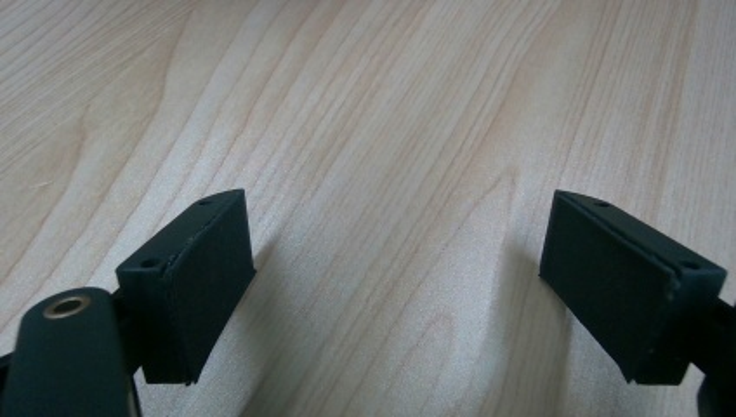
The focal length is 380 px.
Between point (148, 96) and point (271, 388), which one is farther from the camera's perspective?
point (148, 96)

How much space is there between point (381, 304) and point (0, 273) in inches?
4.03

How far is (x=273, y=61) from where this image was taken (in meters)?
0.14

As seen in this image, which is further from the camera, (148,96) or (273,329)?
(148,96)

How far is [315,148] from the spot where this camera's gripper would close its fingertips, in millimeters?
35

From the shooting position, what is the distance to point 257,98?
0.13 m

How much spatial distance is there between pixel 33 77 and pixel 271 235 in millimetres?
108

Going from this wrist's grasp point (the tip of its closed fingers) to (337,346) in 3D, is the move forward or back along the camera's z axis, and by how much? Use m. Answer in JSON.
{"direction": "back", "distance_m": 0.018}

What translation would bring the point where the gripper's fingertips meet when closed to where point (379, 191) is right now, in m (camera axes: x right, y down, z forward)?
(-0.007, -0.007, 0.001)

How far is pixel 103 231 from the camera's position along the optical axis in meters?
0.11

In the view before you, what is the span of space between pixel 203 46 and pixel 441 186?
4.02 inches

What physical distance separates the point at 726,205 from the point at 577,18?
0.09 m

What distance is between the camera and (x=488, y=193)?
0.370 feet

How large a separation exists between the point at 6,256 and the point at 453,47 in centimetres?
15.5

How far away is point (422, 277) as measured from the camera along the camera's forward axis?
10.1 cm

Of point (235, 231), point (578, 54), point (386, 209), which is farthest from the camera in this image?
point (578, 54)

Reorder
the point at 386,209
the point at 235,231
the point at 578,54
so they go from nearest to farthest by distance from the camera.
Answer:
the point at 235,231
the point at 386,209
the point at 578,54

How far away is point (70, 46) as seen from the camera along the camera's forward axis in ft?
0.45

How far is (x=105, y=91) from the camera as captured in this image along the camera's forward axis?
0.423ft

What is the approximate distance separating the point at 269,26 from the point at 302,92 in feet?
0.12

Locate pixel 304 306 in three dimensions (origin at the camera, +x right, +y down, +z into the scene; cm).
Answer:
(-1.6, 2.5, 9.8)

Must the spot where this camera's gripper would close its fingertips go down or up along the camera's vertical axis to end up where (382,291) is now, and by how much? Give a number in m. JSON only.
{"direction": "down", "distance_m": 0.020}

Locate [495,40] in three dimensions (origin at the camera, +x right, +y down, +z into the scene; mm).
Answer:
(48, -63, 141)

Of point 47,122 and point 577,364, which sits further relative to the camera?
point 47,122

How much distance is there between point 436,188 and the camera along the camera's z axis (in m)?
0.11

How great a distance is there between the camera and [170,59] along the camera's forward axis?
0.445 ft

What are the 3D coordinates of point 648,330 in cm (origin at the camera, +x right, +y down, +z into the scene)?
(4.6, 2.0, 6.2)
